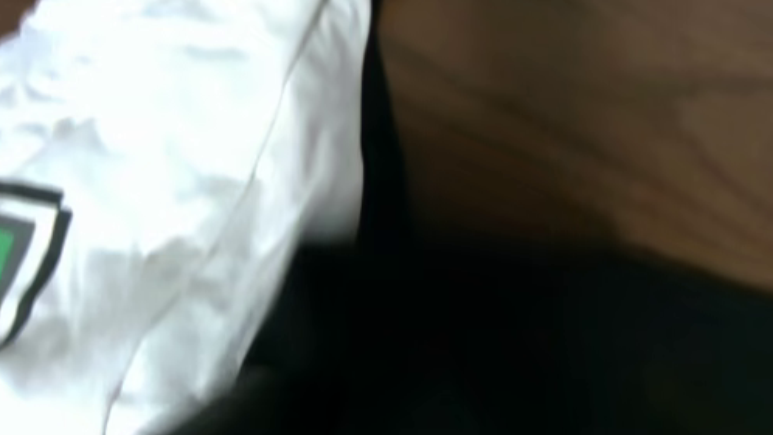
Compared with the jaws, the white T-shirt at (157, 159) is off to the left.
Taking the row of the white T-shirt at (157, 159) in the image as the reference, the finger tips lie below it.
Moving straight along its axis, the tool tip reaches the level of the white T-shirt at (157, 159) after 11.2 cm.
